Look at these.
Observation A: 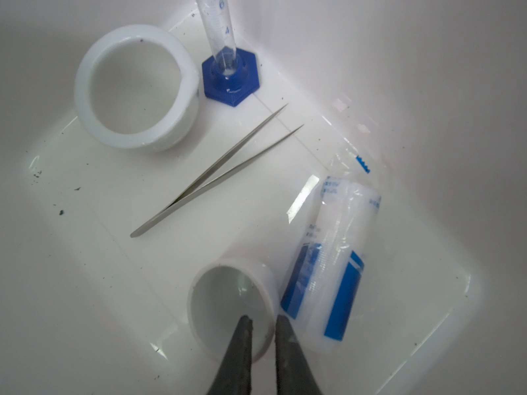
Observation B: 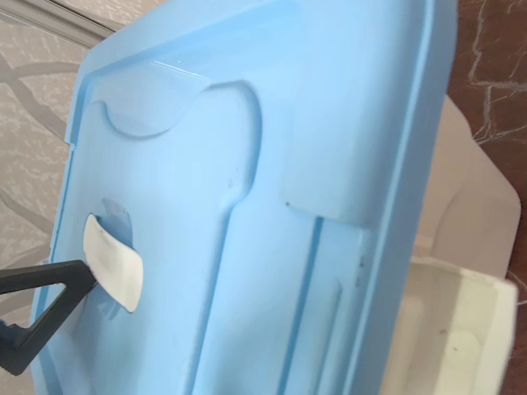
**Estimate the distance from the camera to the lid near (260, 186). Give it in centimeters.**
Maybe 10.0 centimetres.

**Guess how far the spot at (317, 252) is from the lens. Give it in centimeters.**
The camera is 7.7 centimetres from the spot at (317, 252).

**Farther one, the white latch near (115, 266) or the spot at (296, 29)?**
The white latch near (115, 266).

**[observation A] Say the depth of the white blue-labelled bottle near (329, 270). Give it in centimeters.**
Close to 11.3 centimetres.

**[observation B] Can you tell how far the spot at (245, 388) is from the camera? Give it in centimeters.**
Roughly 9.0 centimetres from the viewpoint.

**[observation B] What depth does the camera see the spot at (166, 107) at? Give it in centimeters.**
Looks like 16.5 centimetres.

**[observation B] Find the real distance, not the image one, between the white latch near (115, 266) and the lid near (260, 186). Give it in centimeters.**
The distance is about 10.9 centimetres.

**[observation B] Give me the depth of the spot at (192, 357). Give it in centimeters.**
Around 11.3 centimetres.

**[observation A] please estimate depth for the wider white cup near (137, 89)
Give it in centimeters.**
The depth is 14.4 centimetres.

